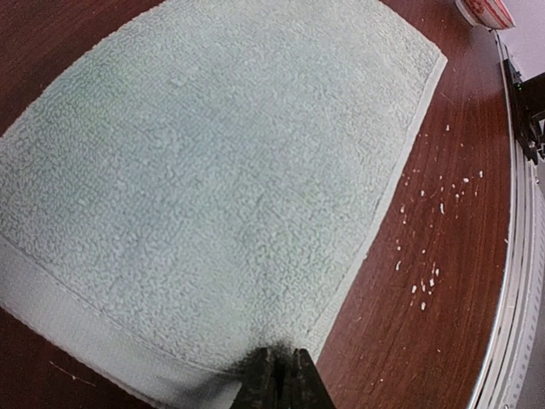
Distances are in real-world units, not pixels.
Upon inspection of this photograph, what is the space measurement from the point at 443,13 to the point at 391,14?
0.166m

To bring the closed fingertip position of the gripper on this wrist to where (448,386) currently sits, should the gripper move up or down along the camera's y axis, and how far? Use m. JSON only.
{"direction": "down", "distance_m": 0.061}

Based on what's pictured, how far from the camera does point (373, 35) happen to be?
5.91 inches

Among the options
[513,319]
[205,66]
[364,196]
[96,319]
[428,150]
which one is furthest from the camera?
[513,319]

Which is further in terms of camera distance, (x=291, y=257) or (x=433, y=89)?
(x=433, y=89)

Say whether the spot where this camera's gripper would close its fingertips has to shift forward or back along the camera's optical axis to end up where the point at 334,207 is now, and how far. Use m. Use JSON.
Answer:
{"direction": "forward", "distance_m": 0.018}

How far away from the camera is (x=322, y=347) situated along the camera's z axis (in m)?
0.105

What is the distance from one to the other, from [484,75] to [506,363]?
31.9 centimetres

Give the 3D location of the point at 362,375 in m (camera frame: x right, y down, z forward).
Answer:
(0.039, 0.076, 0.116)

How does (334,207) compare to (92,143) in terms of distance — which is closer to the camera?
(92,143)

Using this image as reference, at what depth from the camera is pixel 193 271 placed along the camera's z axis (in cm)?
8.4

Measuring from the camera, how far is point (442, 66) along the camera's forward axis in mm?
202

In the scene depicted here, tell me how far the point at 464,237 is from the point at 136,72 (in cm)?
20.7

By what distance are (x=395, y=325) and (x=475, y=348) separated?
10.0 cm

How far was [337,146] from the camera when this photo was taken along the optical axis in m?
0.117

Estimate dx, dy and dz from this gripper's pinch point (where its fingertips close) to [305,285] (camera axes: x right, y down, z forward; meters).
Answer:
(0.008, -0.027, 0.006)

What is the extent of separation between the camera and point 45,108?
0.071 metres

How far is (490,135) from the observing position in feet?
0.731

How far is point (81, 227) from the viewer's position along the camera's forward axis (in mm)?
71

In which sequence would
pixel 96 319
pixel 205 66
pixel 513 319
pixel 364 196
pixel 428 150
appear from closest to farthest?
pixel 96 319 → pixel 205 66 → pixel 364 196 → pixel 428 150 → pixel 513 319

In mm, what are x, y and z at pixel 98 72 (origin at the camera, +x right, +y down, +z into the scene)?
(-65, -50, 80)

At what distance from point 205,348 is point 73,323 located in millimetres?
42

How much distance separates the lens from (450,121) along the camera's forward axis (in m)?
0.187

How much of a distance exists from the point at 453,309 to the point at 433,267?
0.037m

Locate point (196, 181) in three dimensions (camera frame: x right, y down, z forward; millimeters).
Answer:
(-27, -10, 89)

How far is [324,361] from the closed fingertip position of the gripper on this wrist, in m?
0.027

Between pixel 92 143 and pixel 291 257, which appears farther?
pixel 291 257
